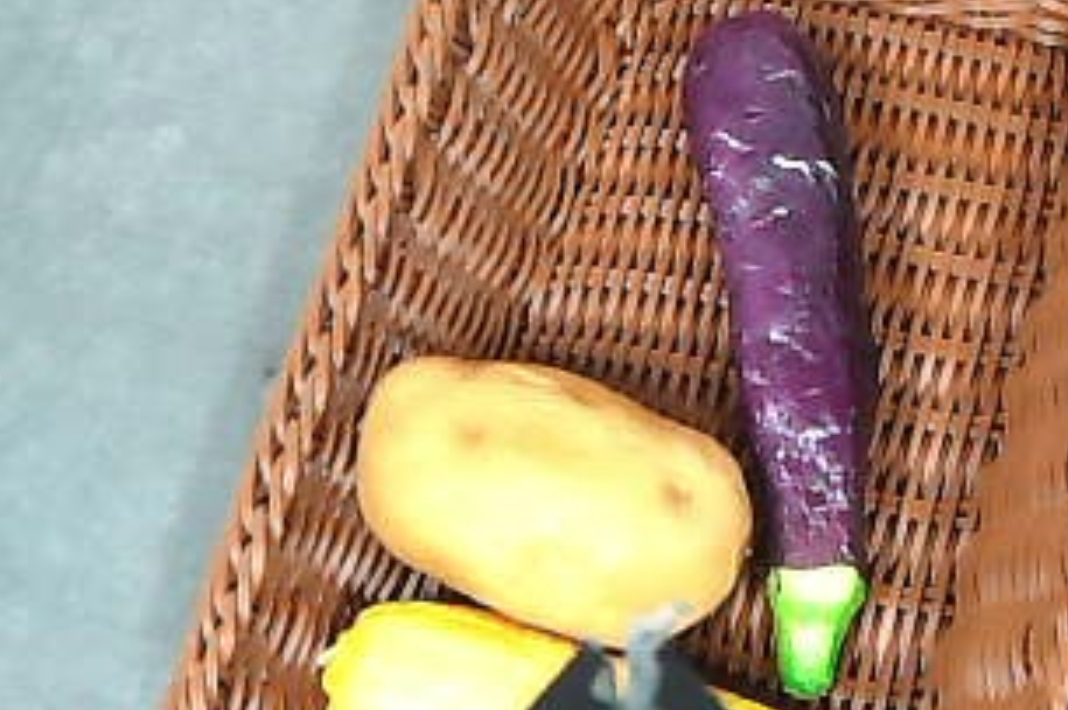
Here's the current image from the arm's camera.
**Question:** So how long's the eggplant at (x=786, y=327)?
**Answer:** approximately 6.1 inches

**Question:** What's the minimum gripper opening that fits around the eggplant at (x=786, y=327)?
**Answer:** approximately 1.3 inches

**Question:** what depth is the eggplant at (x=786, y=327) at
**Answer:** approximately 14.6 inches

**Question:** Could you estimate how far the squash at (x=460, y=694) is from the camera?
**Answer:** approximately 13.7 inches

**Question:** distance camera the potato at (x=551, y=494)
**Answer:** approximately 13.5 inches

